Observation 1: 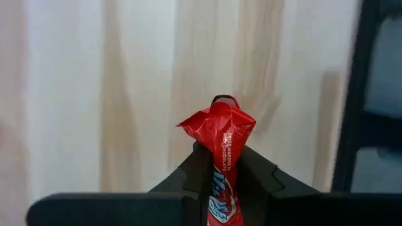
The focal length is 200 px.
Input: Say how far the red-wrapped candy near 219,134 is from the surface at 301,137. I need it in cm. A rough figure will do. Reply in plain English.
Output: They're about 11 cm apart.
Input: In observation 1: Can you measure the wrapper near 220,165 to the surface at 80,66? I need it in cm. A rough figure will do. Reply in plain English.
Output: Estimated: 11 cm.
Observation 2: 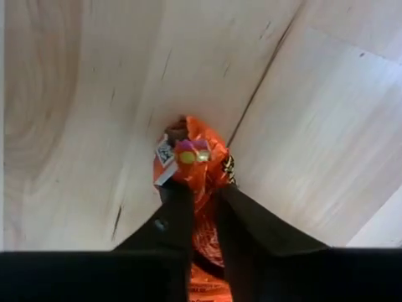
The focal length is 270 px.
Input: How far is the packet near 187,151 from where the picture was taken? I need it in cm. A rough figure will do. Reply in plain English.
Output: I'd say 9 cm.
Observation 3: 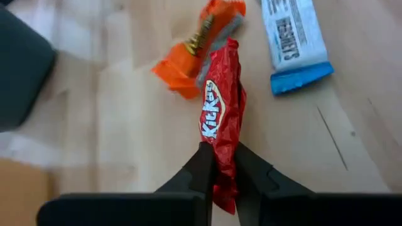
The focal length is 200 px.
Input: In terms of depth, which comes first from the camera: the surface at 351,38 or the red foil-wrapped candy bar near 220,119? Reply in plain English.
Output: Looks like the red foil-wrapped candy bar near 220,119.
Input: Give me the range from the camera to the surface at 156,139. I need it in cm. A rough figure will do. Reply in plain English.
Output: I'd say 15 cm.
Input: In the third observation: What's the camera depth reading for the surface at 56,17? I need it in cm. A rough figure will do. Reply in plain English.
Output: Roughly 28 cm.
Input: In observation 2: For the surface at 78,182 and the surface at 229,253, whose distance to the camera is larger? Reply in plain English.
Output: The surface at 78,182 is the more distant one.
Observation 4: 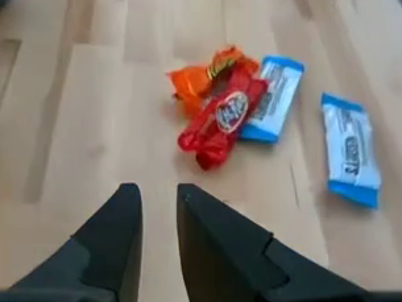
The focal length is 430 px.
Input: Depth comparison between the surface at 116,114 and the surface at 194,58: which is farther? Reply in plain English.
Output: the surface at 194,58
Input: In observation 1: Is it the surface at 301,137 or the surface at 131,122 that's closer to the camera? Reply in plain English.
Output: That's the surface at 131,122.
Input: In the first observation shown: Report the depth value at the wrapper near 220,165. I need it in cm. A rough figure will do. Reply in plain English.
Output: Looks like 9 cm.
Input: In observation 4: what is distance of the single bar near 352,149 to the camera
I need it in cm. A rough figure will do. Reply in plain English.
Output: 31 cm, roughly.
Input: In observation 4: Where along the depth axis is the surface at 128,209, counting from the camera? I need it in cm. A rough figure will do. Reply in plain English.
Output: I'd estimate 9 cm.
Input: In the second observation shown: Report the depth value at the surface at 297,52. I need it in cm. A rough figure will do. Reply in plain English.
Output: Somewhere near 10 cm.
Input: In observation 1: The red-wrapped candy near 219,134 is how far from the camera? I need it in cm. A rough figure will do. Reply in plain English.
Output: 9 cm or so.
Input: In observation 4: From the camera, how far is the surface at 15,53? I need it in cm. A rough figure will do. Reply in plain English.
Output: Looks like 33 cm.
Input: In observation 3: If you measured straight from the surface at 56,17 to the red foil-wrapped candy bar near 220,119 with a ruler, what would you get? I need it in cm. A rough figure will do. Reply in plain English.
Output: That's roughly 32 cm.
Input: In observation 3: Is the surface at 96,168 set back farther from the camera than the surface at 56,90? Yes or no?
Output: no
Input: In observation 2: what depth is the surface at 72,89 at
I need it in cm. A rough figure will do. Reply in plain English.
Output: It's 9 cm away.
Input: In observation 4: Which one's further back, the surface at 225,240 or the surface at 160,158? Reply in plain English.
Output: The surface at 160,158, I'd say.
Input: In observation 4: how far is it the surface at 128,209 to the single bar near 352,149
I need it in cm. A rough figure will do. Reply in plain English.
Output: Close to 25 cm.
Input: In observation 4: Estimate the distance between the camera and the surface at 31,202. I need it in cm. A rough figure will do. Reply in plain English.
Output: It's about 26 cm away.
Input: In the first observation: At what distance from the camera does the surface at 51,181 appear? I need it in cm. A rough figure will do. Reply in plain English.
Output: 14 cm from the camera.
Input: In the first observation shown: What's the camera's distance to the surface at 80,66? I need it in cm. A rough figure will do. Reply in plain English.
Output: It's 13 cm away.
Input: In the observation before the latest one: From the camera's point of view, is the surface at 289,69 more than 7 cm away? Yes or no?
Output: yes
